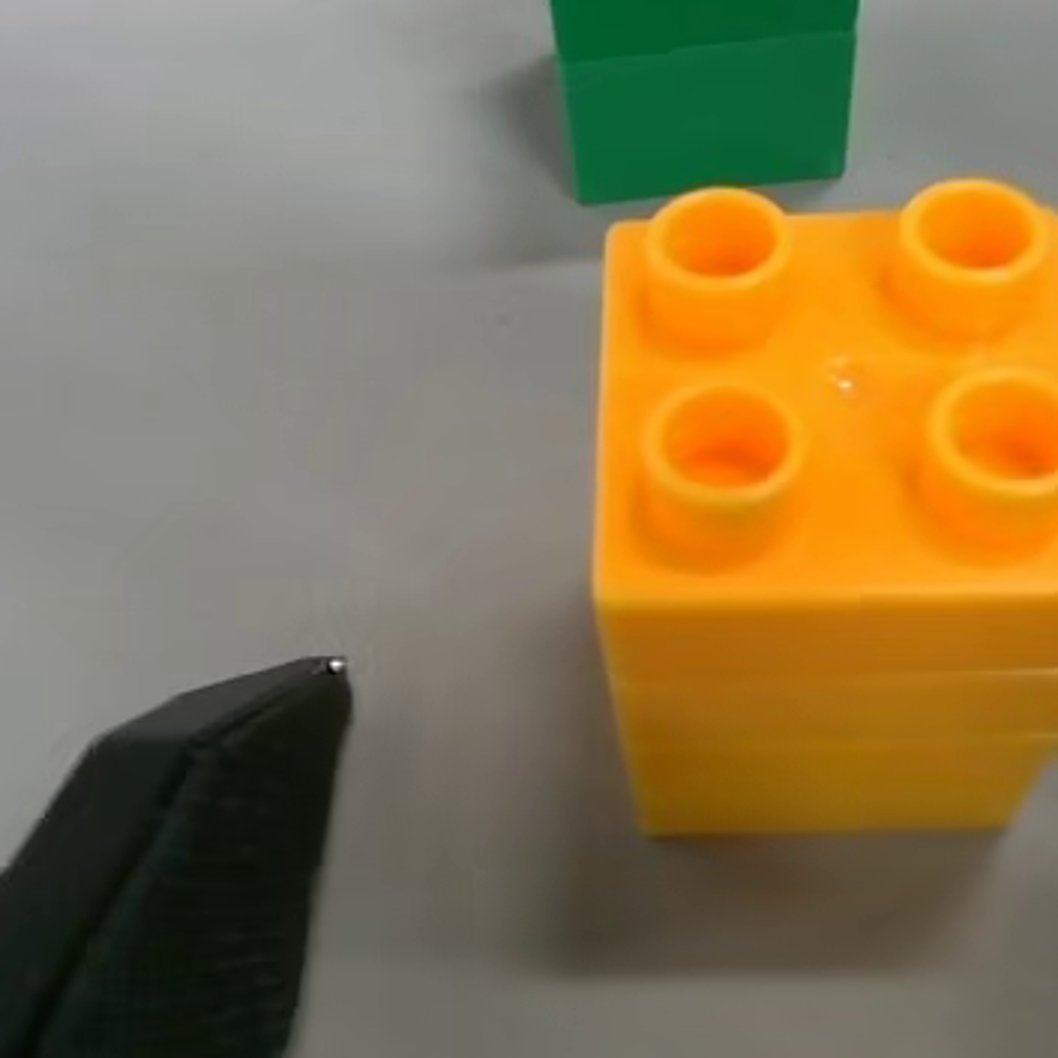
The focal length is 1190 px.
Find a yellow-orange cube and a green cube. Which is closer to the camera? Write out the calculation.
Yellow-orange cube: pixel (855, 505), depth ≈ 6.8 cm
Green cube: pixel (702, 46), depth ≈ 11.4 cm
Depths: 6.8 < 11.4
Answer: yellow-orange cube
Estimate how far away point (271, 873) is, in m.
0.08
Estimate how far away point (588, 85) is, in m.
0.12
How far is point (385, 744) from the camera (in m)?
0.10
